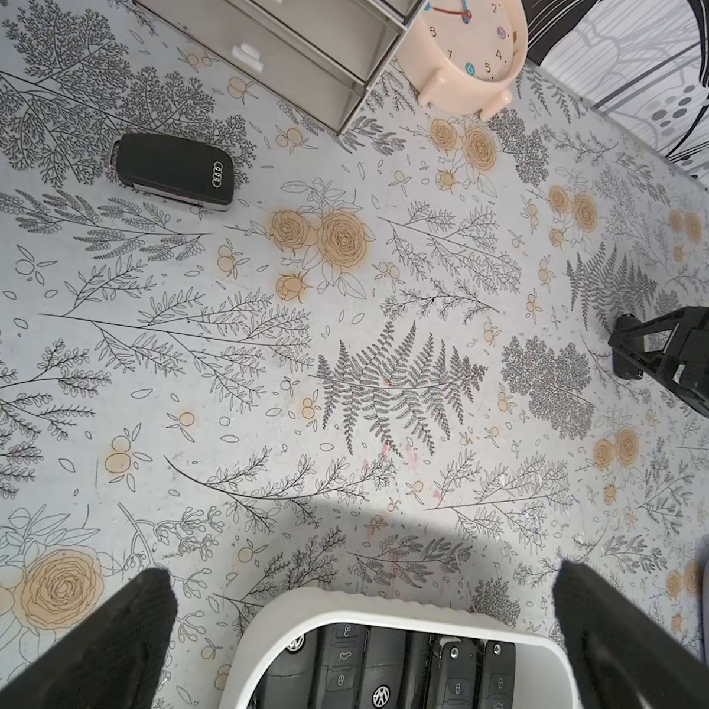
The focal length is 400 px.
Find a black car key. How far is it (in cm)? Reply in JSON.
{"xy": [498, 668], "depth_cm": 29.4}
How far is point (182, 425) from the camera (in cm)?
24.8
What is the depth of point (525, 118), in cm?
40.1
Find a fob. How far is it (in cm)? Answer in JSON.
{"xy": [168, 166], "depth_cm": 23.8}
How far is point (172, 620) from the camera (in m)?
0.10
